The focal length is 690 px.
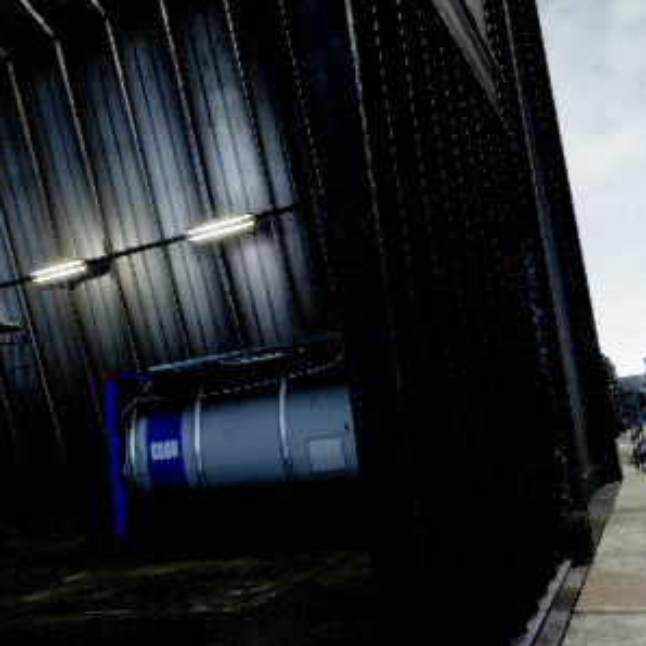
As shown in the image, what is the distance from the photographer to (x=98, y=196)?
1615 cm

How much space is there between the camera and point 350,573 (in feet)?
24.3

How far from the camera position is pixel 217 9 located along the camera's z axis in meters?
14.3

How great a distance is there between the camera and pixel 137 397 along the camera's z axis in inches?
487

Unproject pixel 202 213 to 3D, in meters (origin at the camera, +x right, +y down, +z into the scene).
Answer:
(-2.57, -2.34, 15.12)

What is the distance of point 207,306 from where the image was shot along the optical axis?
15.4 m

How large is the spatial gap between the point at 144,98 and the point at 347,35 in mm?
13356

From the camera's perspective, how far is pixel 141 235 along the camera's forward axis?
623 inches

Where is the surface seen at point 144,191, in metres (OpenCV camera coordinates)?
(-3.90, -2.86, 15.50)

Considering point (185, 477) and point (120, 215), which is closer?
point (185, 477)

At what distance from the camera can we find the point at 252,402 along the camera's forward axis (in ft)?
36.3

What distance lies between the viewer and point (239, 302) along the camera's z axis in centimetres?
1506

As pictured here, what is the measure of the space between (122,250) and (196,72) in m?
4.27

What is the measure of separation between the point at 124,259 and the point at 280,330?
4.18 metres

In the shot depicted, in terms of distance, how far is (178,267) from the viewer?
15.6m

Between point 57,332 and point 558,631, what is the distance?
598 inches

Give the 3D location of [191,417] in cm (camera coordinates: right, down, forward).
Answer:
(-216, 156, 1155)

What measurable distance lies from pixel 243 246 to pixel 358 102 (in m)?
12.0

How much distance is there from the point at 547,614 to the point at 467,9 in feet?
16.5

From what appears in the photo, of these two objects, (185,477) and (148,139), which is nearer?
(185,477)
